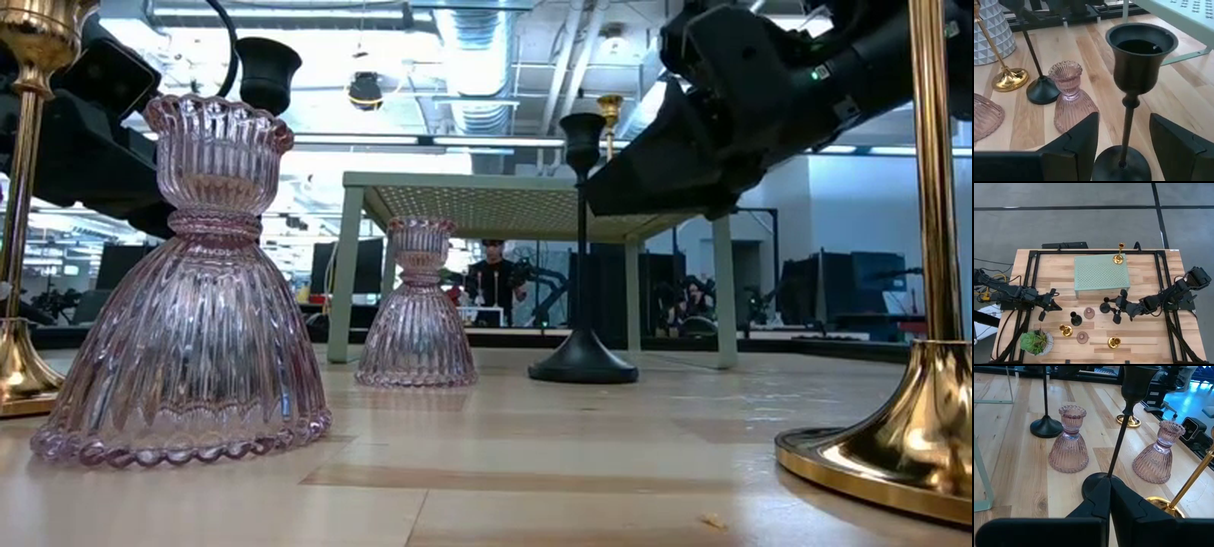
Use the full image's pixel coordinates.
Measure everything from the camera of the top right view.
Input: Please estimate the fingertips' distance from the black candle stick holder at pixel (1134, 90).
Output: I estimate 33 mm.
